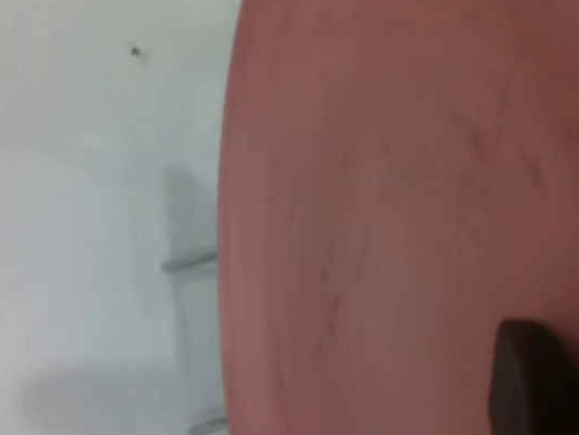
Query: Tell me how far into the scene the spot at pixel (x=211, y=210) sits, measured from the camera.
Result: approx. 366 millimetres
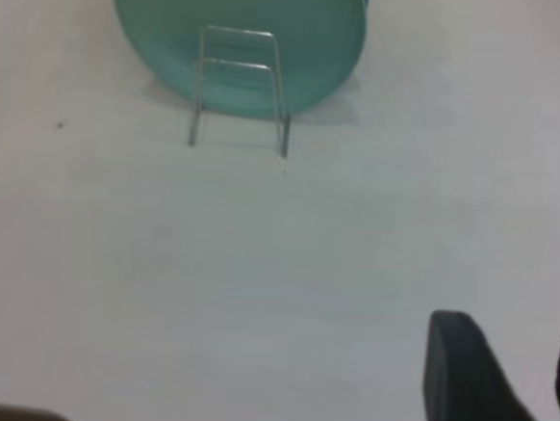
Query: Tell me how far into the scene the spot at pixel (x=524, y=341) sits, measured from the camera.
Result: approx. 439 millimetres
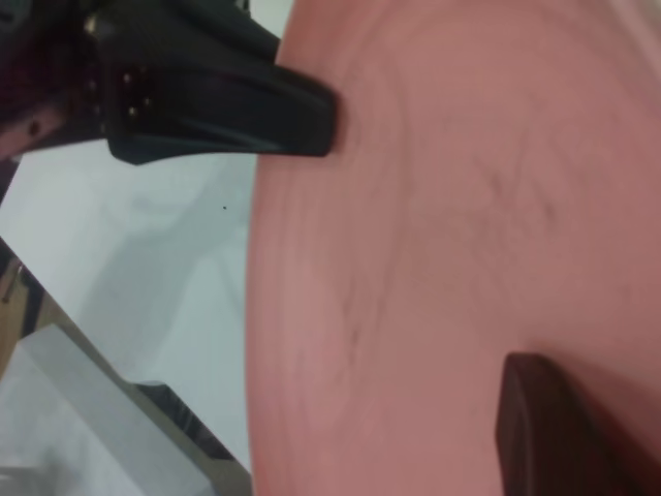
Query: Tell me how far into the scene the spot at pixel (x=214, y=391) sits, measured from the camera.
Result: approx. 422 millimetres
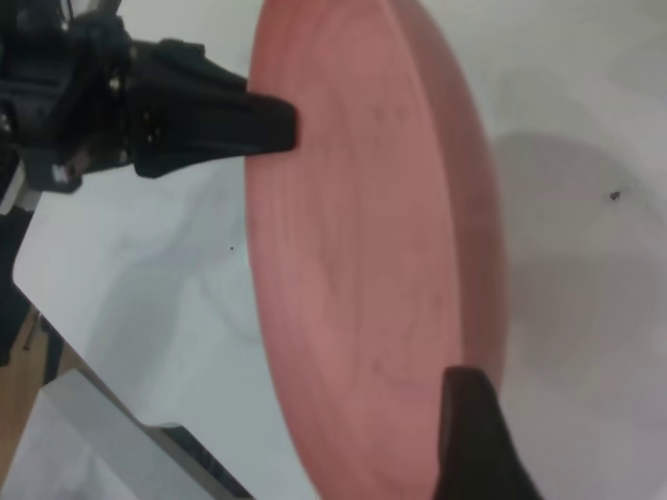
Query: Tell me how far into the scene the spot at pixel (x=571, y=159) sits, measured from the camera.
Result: approx. 310 millimetres
